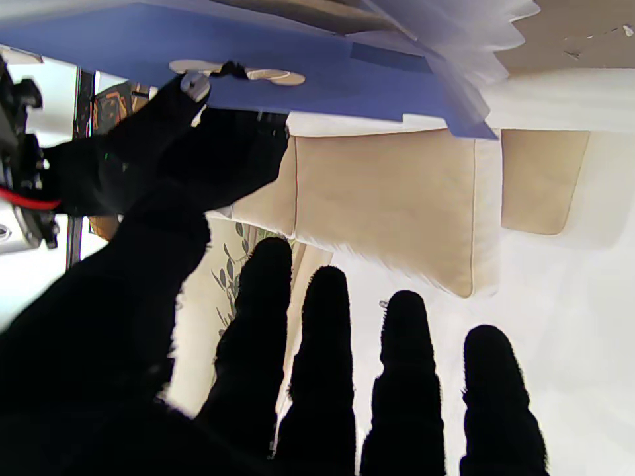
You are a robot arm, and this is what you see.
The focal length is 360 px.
<question>Estimate depth: the surface at (27, 238). Answer in mm.</question>
<answer>around 217 mm</answer>
<question>So how far is the surface at (559, 400) from the surface at (453, 228) (mm)?</question>
<answer>around 222 mm</answer>
<question>Looking at this photo, would you say the surface at (91, 93) is nearer to the camera than the surface at (516, 65)? Yes or no?</question>
<answer>no</answer>
<question>Is the surface at (146, 145) set back farther from the camera than the surface at (559, 400)? Yes or no?</question>
<answer>no</answer>
<question>How far does the surface at (453, 228) lie from the point of view of this shot (mm)?</question>
<answer>around 469 mm</answer>
<question>What's the depth of the surface at (582, 244) in this frame (mm)?</question>
<answer>around 367 mm</answer>
